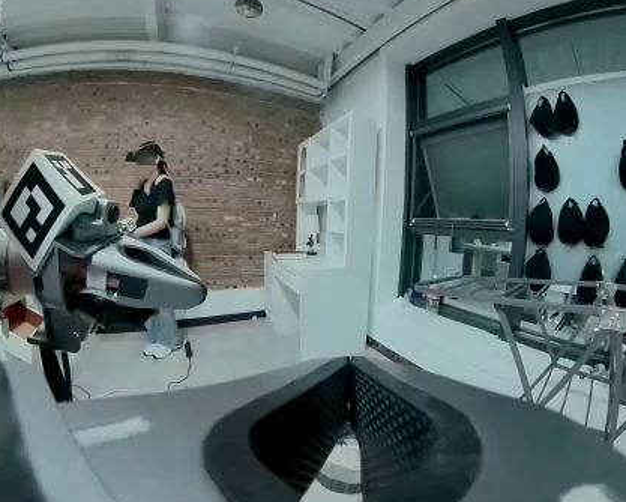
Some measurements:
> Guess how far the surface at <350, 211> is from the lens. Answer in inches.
Estimated at 62.1 in.
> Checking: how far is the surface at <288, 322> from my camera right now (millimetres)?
Maybe 2150 mm.
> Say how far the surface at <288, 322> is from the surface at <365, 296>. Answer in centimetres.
82.4 cm
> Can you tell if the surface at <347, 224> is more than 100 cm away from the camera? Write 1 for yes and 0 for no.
1
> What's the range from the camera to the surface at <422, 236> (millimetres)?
Maybe 1871 mm.
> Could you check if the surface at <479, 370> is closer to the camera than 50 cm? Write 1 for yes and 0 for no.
0
